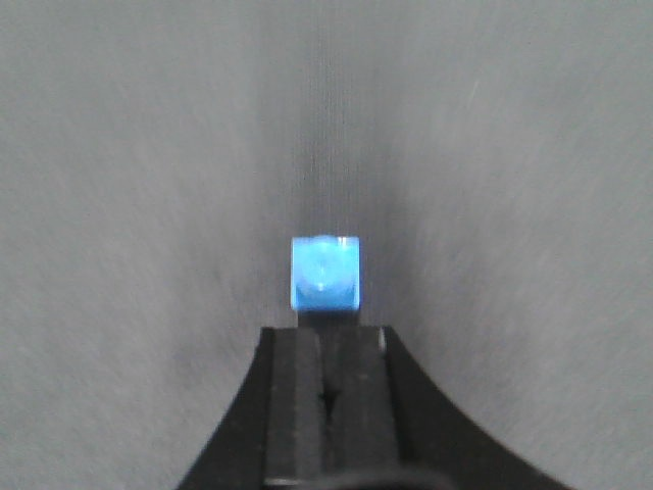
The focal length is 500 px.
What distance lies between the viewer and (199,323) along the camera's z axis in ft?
0.857

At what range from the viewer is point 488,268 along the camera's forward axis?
26.5 centimetres

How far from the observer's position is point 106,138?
0.289m

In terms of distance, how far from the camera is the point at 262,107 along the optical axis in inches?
11.47

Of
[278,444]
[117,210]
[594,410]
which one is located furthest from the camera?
[117,210]

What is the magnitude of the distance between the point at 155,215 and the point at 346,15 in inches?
6.38

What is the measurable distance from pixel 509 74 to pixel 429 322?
0.488 feet

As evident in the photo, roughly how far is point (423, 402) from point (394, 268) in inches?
7.15

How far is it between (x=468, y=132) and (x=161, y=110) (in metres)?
0.174

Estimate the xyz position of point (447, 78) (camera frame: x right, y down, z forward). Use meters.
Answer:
(0.070, -0.086, 0.291)

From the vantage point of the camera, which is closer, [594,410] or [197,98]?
[594,410]

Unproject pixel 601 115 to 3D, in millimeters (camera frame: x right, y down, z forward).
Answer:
(154, -62, 284)

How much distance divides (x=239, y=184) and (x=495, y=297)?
0.488ft

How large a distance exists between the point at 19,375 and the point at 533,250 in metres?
0.270

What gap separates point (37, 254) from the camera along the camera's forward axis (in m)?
0.273

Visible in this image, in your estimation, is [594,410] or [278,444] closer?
[278,444]

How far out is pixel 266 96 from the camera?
0.961ft

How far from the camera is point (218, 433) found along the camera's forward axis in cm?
8.3

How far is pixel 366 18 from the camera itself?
0.304 metres

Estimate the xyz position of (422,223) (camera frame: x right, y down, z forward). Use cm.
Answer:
(5.3, -0.3, 27.3)

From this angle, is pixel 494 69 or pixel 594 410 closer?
pixel 594 410

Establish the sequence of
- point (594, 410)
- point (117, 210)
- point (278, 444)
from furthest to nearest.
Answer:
1. point (117, 210)
2. point (594, 410)
3. point (278, 444)

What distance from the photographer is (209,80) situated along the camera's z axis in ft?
0.972
